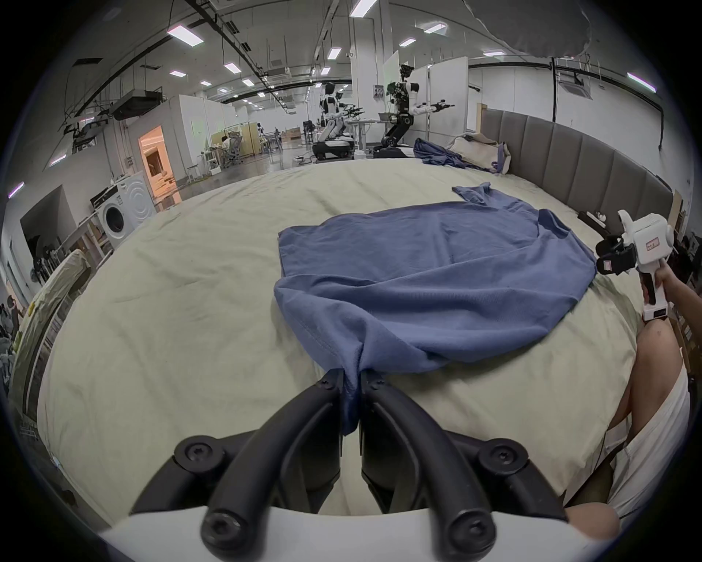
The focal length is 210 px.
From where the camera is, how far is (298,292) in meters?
0.194

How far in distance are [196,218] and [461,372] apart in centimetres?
71.1

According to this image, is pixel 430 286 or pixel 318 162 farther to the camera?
pixel 318 162

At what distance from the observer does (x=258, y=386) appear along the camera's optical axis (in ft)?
0.504

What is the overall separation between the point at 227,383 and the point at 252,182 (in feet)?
2.697

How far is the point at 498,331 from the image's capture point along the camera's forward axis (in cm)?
15.1

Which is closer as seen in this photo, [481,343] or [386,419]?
[386,419]

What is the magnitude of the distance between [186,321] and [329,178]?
0.597 meters

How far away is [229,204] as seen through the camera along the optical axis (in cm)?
54.5

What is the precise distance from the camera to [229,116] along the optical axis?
4226 millimetres

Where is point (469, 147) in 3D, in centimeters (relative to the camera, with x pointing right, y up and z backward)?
(60.7, 69.0, -80.6)

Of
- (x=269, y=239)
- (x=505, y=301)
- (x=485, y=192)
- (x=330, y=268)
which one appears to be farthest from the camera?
(x=485, y=192)

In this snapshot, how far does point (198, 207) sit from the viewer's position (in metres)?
0.596

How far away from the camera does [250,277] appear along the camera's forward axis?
266mm

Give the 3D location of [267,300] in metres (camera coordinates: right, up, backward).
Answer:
(-0.099, -0.023, -0.231)

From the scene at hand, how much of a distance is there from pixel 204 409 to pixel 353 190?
542 millimetres

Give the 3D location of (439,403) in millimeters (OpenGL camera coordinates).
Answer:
(70, -96, -136)

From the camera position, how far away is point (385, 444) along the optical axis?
0.063 meters

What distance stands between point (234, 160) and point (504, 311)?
705.7 cm

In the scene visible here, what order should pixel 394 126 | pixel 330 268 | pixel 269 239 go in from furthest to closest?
1. pixel 394 126
2. pixel 269 239
3. pixel 330 268

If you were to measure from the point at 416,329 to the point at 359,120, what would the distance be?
415.1cm

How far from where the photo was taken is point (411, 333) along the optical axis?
0.158 m

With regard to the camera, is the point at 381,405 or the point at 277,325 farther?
the point at 277,325
